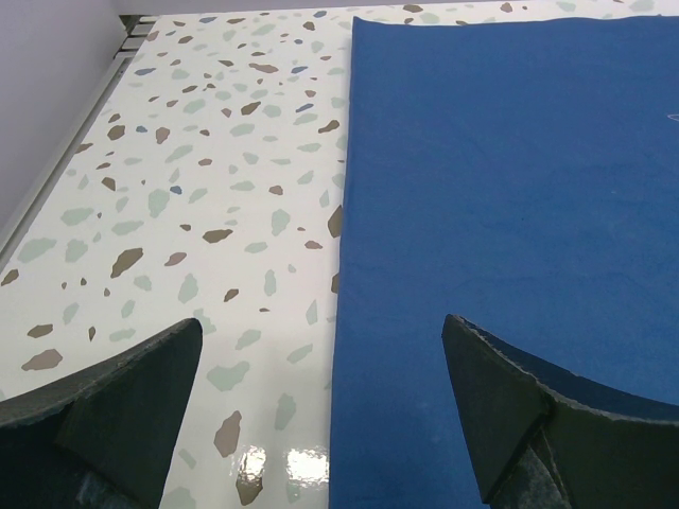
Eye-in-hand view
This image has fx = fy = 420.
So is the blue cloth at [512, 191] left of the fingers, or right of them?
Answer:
right
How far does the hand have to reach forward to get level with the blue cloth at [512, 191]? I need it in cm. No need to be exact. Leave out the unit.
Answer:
13
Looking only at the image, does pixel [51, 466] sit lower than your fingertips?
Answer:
yes
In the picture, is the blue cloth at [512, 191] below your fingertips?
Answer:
no
